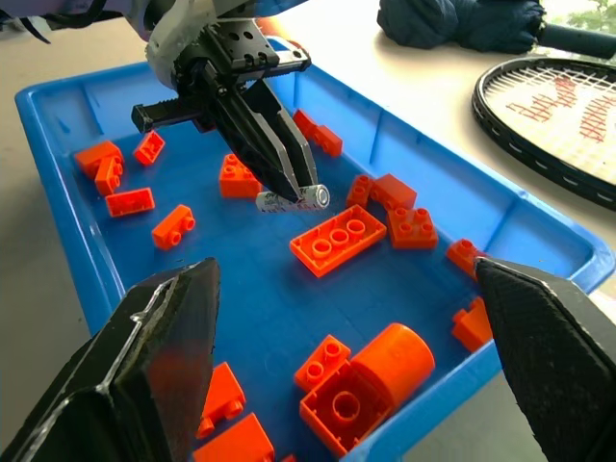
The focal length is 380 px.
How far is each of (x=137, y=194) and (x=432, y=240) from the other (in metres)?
0.211

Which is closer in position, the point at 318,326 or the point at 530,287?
the point at 530,287

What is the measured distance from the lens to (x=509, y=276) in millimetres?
82

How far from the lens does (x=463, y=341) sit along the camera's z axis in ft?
0.693

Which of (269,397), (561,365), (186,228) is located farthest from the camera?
(186,228)

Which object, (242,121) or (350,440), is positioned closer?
(350,440)

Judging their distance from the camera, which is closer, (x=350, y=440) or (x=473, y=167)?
(x=350, y=440)

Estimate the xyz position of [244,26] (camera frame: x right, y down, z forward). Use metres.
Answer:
(-0.034, -0.118, 0.217)

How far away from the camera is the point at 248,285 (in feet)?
0.787

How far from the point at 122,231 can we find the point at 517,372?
258mm

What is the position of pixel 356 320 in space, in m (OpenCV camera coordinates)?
(0.031, 0.053, 0.223)

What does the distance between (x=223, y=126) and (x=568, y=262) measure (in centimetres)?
20.4

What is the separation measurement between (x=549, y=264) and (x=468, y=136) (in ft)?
0.599

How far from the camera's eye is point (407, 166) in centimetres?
27.7

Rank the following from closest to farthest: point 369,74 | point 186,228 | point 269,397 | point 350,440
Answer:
1. point 350,440
2. point 269,397
3. point 186,228
4. point 369,74

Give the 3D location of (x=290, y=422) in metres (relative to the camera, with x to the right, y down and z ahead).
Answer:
(-0.006, 0.092, 0.183)

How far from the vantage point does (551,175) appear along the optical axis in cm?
31.0

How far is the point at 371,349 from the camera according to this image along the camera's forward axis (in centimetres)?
18.1

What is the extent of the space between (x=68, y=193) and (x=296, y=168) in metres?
0.137

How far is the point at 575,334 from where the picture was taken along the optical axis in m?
0.062

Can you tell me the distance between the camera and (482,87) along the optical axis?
395 millimetres

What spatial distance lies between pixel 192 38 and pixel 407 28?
0.391 meters

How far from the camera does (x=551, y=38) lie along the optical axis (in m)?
0.496
